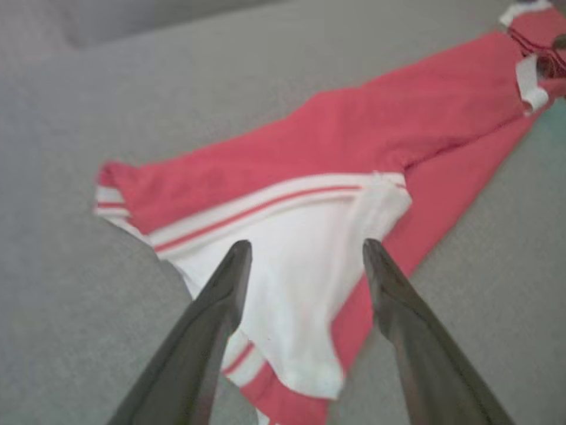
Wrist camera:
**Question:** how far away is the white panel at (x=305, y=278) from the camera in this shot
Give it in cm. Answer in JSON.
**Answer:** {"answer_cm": 16.5}

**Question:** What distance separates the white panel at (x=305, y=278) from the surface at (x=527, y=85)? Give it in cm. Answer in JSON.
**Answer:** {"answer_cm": 33.4}

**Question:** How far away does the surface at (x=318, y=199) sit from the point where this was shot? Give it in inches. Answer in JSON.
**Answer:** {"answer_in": 7.5}

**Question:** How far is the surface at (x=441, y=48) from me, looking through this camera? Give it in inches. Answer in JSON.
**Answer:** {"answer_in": 13.3}

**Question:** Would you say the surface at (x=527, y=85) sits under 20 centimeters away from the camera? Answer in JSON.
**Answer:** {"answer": false}

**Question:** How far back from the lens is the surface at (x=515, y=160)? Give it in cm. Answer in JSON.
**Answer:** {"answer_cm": 26.6}

